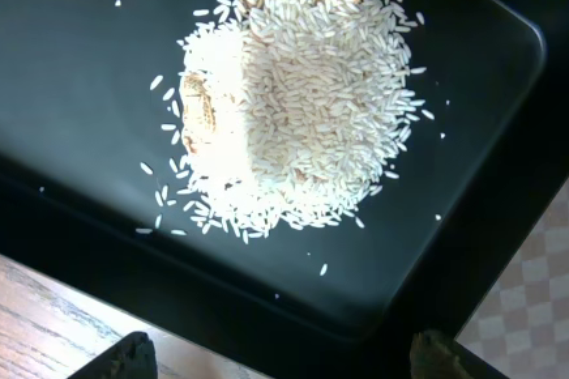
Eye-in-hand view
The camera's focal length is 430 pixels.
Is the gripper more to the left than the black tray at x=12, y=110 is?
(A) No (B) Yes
A
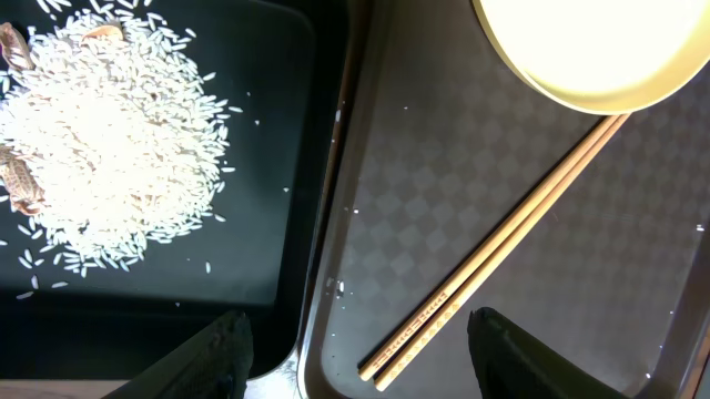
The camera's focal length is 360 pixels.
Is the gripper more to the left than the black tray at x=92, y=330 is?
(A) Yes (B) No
B
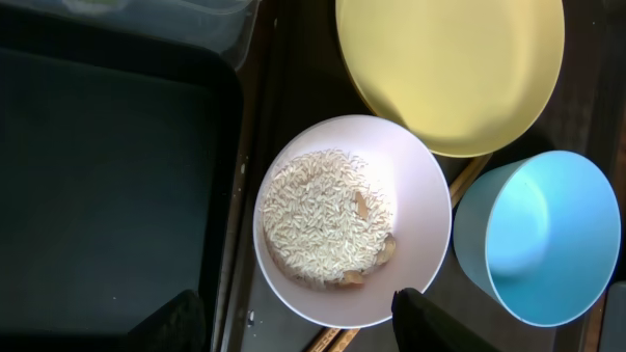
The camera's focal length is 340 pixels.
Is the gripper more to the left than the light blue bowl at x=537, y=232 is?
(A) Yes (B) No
A
